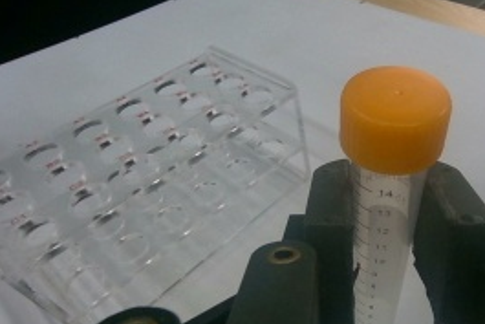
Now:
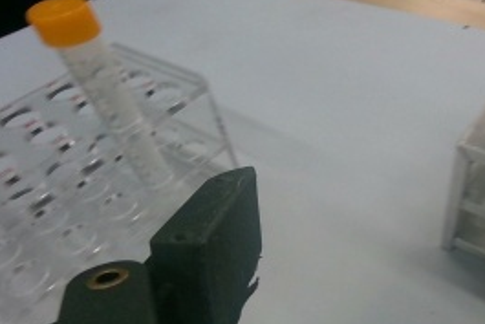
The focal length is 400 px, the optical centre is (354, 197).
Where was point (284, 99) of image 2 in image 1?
hidden
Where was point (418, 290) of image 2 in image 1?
hidden
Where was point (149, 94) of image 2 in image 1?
[242, 95]
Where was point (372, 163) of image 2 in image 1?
hidden
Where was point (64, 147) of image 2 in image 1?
[171, 137]
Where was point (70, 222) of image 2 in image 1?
[166, 204]
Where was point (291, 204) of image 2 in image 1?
hidden
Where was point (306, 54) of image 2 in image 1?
[371, 65]
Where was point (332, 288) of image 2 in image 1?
hidden
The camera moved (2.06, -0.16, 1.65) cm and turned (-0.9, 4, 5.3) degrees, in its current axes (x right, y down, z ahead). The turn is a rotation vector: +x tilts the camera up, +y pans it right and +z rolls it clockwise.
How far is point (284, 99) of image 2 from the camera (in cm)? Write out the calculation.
Match in image 1: hidden, so can't triangulate
Estimated depth ≈ 30.8 cm
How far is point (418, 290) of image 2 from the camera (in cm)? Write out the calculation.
Match in image 1: hidden, so can't triangulate
Estimated depth ≈ 19.7 cm
